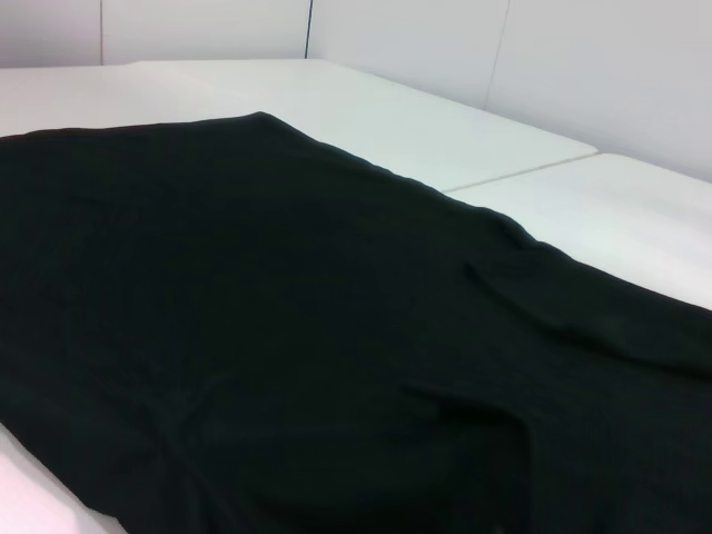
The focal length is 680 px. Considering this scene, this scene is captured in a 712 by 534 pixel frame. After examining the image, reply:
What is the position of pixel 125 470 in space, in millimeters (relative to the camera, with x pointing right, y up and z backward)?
(-95, -85, -290)

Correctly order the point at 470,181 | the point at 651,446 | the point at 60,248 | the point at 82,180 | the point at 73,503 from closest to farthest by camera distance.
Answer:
the point at 73,503 → the point at 651,446 → the point at 60,248 → the point at 82,180 → the point at 470,181

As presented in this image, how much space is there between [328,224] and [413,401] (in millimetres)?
231

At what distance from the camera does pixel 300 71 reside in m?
1.106

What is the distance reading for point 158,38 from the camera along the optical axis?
3.365 ft

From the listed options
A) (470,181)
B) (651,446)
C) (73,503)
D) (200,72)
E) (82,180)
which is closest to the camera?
(73,503)

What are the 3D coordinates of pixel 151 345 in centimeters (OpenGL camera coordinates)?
(-10.8, -4.1, -37.4)

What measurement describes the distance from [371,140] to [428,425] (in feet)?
1.717

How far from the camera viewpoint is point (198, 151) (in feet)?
2.195

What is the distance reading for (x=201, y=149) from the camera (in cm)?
67.8

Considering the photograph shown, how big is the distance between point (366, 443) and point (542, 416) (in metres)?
0.104

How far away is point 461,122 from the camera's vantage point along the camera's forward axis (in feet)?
3.159

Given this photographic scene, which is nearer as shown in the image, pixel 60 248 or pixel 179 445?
pixel 179 445

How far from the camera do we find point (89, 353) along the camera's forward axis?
36.0 cm

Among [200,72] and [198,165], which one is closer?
[198,165]

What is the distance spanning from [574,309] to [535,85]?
622 mm

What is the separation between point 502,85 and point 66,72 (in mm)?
622

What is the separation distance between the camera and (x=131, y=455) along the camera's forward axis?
29.8 centimetres

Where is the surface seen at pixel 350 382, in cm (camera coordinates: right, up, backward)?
(0.1, -6.1, -36.8)

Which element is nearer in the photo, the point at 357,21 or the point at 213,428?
the point at 213,428

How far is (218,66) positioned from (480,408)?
0.830 m

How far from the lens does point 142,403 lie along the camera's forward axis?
12.97 inches

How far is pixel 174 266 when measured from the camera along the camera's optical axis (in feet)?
1.504
